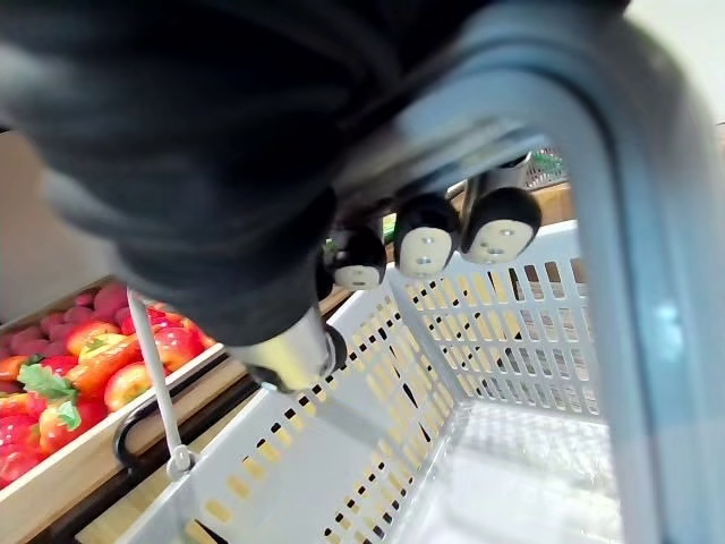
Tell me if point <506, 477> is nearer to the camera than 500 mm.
Yes.

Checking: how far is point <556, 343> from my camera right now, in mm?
273

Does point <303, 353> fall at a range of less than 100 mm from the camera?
Yes.

